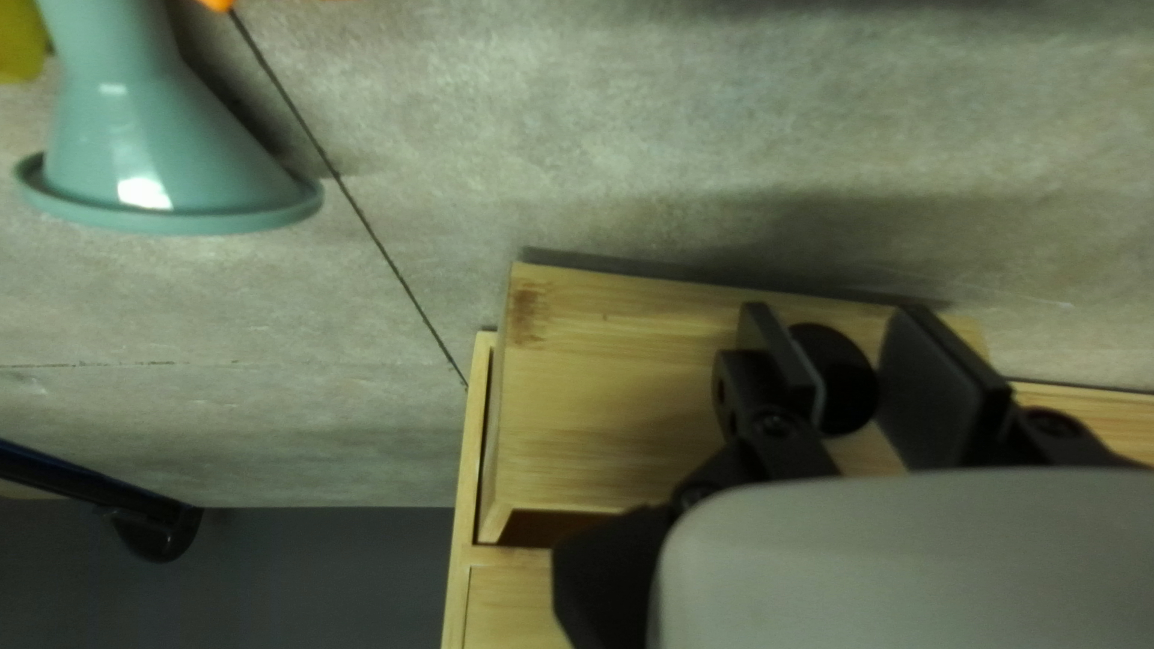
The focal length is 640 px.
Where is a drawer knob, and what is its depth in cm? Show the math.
Pixel: (840, 382)
Edge pixels: (826, 326), (855, 430)
Apparent size = sqrt((855 - 826)**2 + (430 - 326)**2) = 108 px
True size ~ 2.8 cm
Distance from the camera = focal length * true size / apparent size = 640 * 2.8 / 108 = 16.6 cm
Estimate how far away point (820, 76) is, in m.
0.136
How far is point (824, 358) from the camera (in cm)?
16.3
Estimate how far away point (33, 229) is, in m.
0.192
